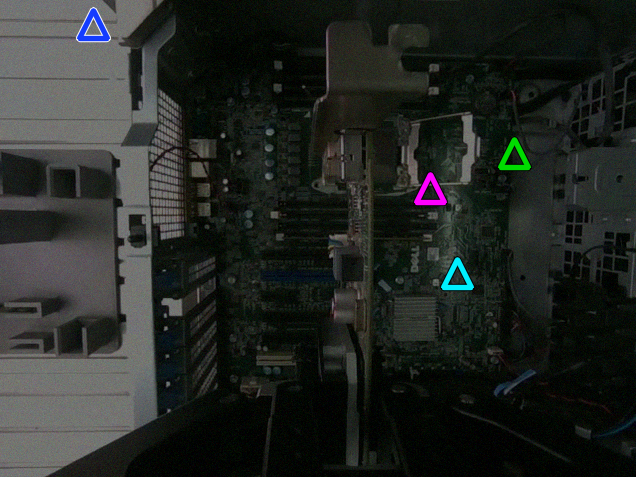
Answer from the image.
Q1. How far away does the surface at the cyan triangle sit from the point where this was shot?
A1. 38.8 cm.

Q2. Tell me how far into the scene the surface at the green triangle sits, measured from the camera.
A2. Roughly 38.4 cm from the viewpoint.

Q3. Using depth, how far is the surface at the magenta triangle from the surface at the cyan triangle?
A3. 8.9 cm

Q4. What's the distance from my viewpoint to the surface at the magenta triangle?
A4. 38.1 cm or so.

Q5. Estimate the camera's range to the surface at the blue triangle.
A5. Approximately 38.0 cm.

